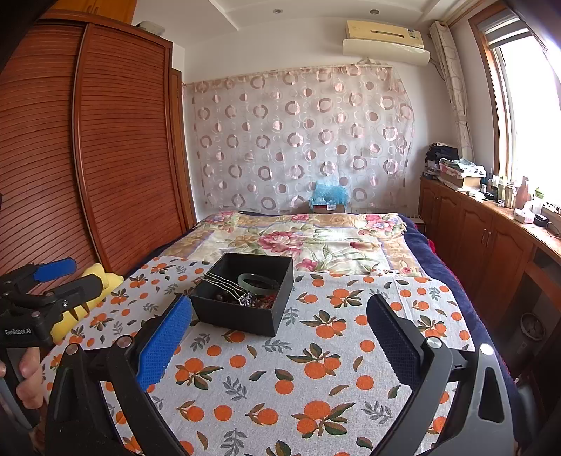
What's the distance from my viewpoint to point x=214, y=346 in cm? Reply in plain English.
Around 26.7 cm.
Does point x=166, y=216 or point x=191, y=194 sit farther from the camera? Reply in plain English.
It would be point x=191, y=194.
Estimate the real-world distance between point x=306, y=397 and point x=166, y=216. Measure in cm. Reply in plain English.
Estimated: 133.3 cm.
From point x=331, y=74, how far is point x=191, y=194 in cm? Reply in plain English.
Around 200.1 cm, point to point.
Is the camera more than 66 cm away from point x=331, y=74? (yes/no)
Yes.
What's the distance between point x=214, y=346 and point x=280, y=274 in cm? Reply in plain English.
16.3 cm or so.
